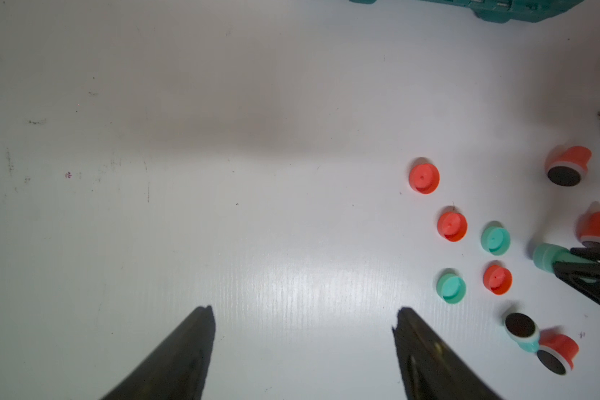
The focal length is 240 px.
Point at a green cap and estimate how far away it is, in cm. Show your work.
Position in the image: (496, 235)
Edges: (489, 251), (503, 228)
Apparent size = √((503 - 489)² + (251 - 228)²) = 27 px
True size ≈ 2.6 cm
Distance from the camera = focal length · true size / apparent size = 240 · 2.6 / 27 = 23.1 cm
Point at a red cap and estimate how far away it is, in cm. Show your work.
Position in the image: (424, 175)
Edges: (410, 171), (438, 183)
Apparent size = √((438 - 410)² + (183 - 171)²) = 30 px
True size ≈ 2.9 cm
Distance from the camera = focal length · true size / apparent size = 240 · 2.9 / 30 = 23.2 cm
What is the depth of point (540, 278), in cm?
25.6
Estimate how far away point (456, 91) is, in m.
0.225
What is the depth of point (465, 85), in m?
0.226
